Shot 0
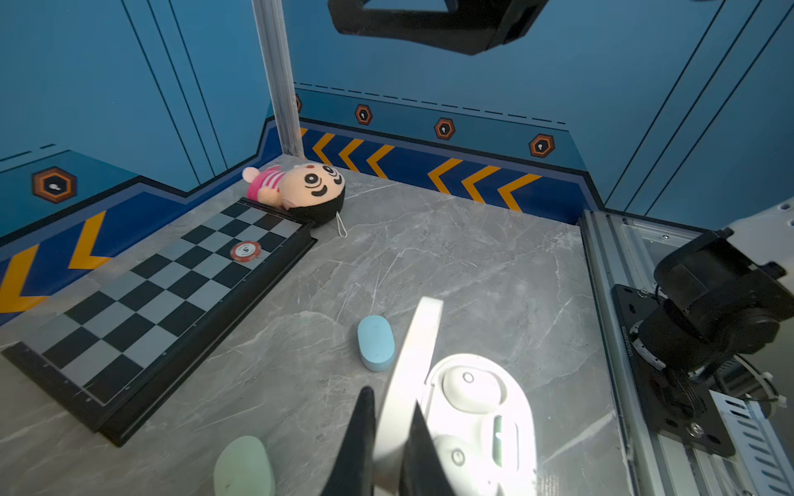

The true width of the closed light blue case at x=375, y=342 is 42 mm.
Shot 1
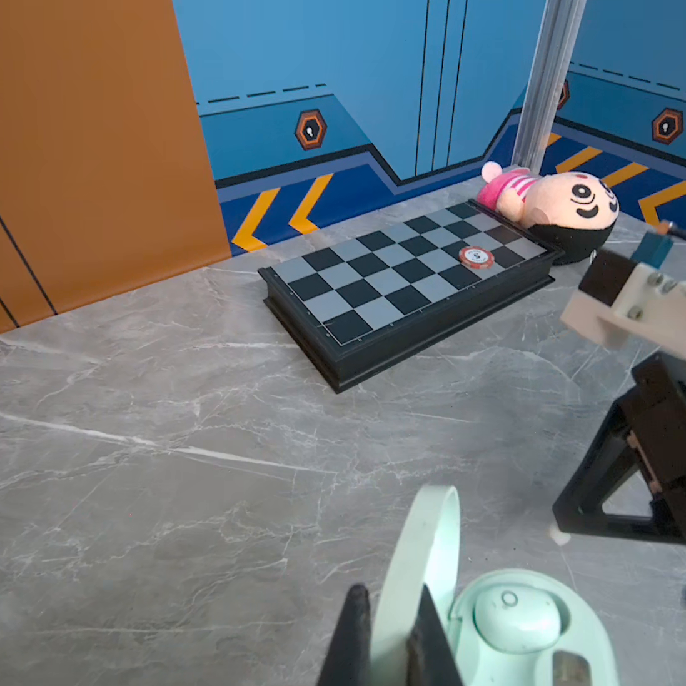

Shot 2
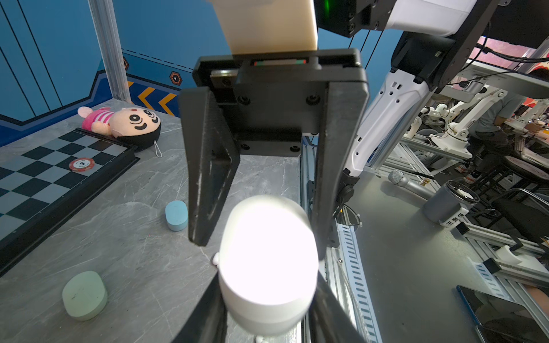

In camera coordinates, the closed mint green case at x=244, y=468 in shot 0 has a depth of 230 mm.
